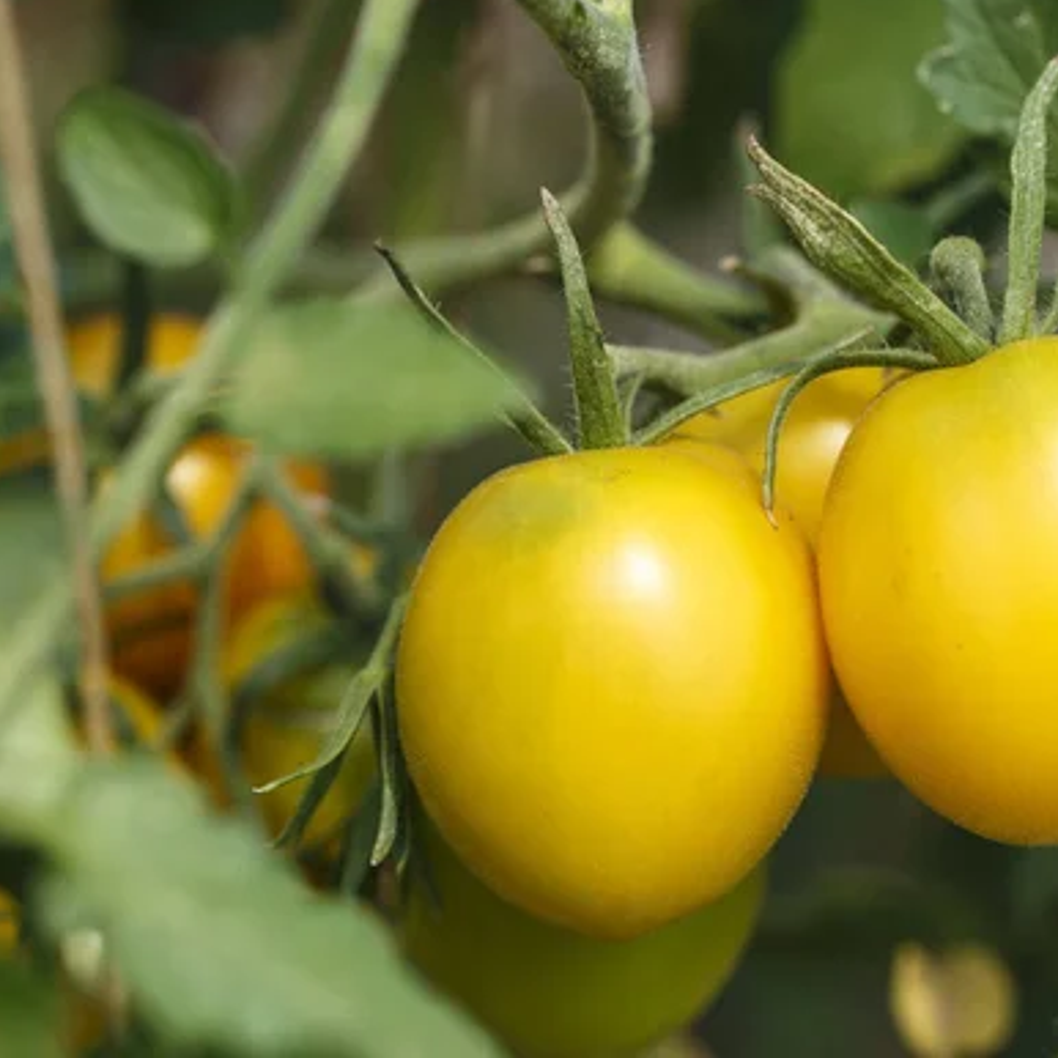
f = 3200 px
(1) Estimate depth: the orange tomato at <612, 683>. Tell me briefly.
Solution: 376 mm.
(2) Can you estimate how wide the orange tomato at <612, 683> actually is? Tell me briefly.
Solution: About 51 mm.
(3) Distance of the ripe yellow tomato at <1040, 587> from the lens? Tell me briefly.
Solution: It's about 368 mm away.
